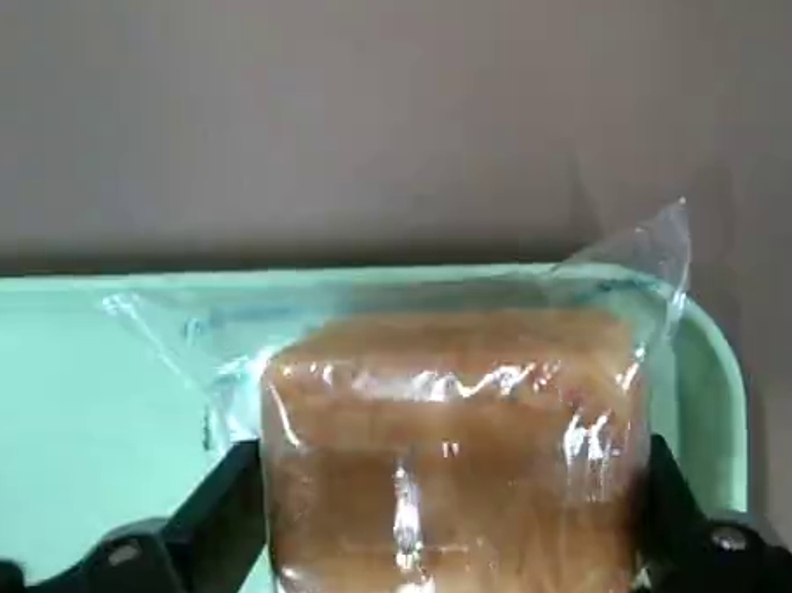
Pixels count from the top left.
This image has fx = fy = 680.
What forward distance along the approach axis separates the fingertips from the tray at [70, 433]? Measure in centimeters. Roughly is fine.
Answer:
2 centimetres in the pointing direction.
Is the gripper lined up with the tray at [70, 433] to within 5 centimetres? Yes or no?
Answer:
no
